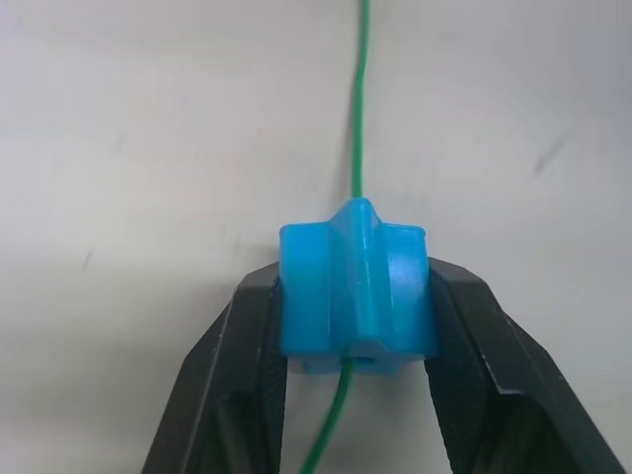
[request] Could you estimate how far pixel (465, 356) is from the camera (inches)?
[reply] Approximately 2.6in.
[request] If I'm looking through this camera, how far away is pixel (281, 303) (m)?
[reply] Estimated at 0.082m.
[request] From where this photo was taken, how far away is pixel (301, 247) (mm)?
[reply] It's roughly 85mm from the lens.
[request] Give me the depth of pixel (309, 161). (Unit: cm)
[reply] Looks like 11.6cm.
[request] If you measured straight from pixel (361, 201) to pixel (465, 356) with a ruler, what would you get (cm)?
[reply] I get 3.5cm.
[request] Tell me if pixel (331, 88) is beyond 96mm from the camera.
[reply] yes
